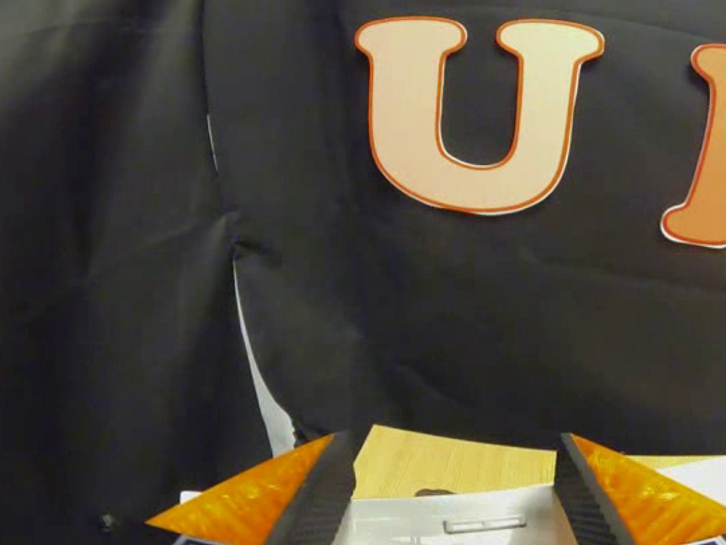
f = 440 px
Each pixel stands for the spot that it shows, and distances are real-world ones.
[INFO] point-to-point distance the spot at (365, 353)–the spot at (152, 450): 471 millimetres
[INFO] depth of the spot at (238, 454): 880 millimetres
[INFO] measured depth of the spot at (365, 353): 826 millimetres
